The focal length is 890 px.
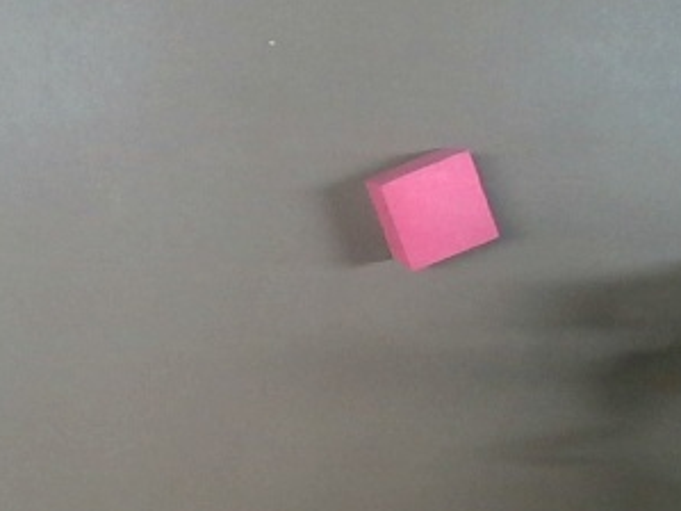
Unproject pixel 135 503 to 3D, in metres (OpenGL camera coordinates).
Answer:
(-0.151, -0.182, -0.632)

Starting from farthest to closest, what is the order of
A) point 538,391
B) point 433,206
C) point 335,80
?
point 538,391
point 335,80
point 433,206

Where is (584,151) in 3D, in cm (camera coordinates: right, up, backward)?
(16.3, 7.1, -63.6)

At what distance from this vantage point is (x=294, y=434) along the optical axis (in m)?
0.640

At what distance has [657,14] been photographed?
0.628 meters

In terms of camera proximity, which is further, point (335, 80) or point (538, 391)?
point (538, 391)

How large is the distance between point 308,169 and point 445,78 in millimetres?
110

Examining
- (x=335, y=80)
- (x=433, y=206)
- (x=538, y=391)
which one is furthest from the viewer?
(x=538, y=391)

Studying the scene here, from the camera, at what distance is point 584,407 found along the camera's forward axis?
66.3 centimetres

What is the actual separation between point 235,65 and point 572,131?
23.4 cm

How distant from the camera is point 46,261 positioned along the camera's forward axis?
600 millimetres

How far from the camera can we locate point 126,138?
23.42 inches

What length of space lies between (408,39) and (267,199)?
0.470 feet

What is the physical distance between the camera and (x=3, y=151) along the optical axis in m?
0.585

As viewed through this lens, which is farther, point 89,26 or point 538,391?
point 538,391

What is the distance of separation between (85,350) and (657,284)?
405 millimetres

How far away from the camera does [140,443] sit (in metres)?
0.627

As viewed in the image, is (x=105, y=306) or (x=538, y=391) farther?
(x=538, y=391)

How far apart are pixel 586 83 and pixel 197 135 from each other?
10.48 inches

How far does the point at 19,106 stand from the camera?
582mm

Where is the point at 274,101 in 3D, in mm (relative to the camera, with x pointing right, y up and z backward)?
(-47, 105, -604)

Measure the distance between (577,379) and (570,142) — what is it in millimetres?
168

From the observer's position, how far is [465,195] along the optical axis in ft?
1.871
